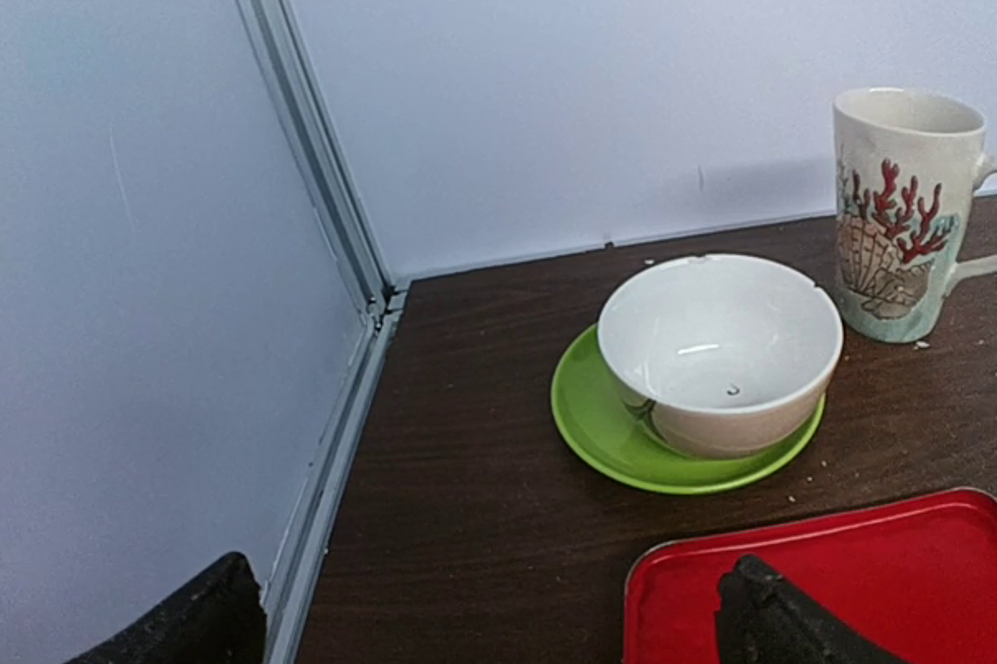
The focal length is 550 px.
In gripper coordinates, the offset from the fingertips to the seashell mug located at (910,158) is 21 centimeters to the right, 7 centimeters up and 16 centimeters forward.
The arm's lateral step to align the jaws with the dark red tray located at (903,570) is 18 centimeters to the right.
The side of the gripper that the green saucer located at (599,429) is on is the right.
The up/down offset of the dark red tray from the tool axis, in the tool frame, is 9 centimeters down.
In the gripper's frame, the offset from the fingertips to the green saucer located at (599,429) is 6 centimeters to the right, 9 centimeters down and 17 centimeters forward.
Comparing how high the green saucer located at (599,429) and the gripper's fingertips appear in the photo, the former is higher.
